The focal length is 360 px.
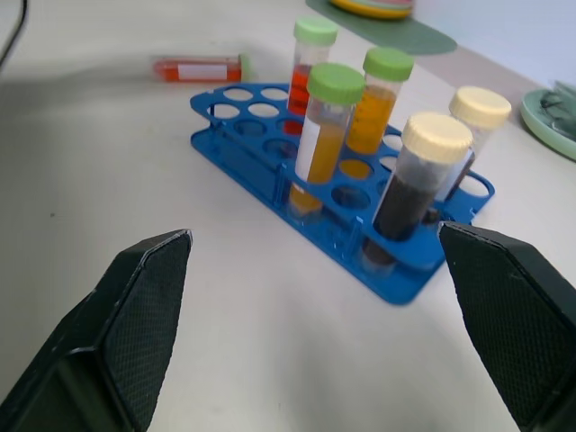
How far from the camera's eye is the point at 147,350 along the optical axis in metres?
0.070

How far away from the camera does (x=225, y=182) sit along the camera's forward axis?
1.017 feet

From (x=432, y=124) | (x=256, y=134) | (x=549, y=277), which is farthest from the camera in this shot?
(x=256, y=134)

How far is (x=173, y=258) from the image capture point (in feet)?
0.286

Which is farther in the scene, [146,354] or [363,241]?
[363,241]

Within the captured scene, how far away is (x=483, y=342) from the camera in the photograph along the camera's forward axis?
0.079m

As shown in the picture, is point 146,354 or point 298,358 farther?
point 298,358

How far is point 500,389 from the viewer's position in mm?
74

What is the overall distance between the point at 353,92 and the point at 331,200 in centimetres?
7.2

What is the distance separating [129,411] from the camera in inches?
2.48

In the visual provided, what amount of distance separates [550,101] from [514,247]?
51.2 cm

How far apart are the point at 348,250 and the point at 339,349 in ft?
0.231

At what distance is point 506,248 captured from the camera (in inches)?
2.91

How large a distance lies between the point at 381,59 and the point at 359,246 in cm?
13.4

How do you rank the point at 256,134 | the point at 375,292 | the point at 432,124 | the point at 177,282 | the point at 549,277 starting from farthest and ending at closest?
1. the point at 256,134
2. the point at 375,292
3. the point at 432,124
4. the point at 177,282
5. the point at 549,277

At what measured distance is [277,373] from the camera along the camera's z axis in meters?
0.199

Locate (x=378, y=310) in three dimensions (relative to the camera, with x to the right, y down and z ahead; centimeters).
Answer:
(6.6, 6.5, 23.8)

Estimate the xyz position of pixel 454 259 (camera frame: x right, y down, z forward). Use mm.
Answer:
(46, 12, 92)

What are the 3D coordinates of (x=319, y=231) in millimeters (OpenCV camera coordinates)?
(30, 14, 272)

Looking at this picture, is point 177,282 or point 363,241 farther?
point 363,241

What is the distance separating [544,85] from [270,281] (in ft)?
1.973

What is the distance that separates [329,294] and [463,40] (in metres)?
0.636

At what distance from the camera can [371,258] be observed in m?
0.249
